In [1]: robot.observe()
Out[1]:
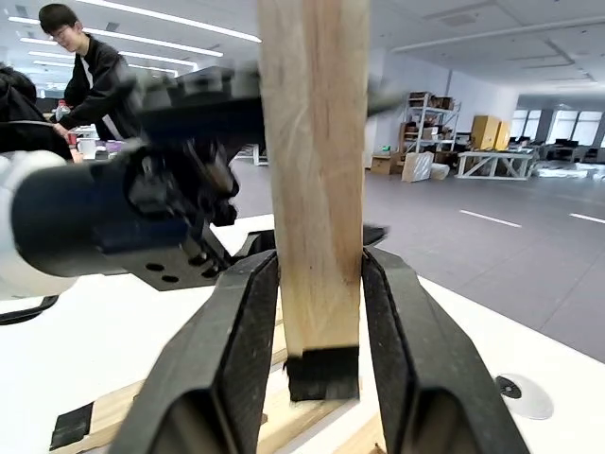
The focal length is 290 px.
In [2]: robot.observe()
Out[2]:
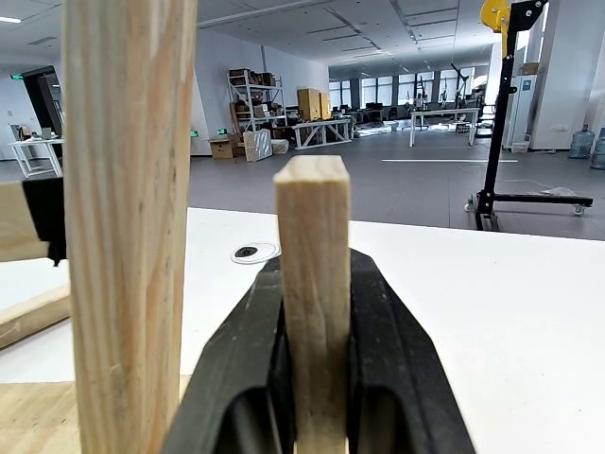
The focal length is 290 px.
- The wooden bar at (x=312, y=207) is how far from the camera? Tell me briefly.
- Close to 5.3 cm.
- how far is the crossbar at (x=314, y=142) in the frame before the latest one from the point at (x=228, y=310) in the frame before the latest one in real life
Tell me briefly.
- approx 5.6 cm
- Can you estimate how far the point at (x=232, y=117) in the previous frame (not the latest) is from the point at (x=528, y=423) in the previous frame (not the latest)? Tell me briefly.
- Roughly 35.3 cm in a straight line.
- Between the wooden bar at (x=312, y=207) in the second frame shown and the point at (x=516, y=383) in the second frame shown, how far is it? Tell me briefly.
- approx 23.4 cm
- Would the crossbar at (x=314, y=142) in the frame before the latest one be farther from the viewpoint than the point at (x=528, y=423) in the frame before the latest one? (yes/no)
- no
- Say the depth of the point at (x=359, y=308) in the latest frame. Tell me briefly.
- About 6.2 cm from the camera.
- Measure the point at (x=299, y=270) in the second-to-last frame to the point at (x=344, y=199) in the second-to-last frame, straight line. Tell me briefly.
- About 3.0 cm, straight-line.
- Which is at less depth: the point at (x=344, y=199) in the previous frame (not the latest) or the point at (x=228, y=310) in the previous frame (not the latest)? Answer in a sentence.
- The point at (x=228, y=310) in the previous frame (not the latest) is closer to the camera.
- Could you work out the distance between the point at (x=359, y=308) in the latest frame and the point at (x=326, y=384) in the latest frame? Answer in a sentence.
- It comes to 1.8 cm.
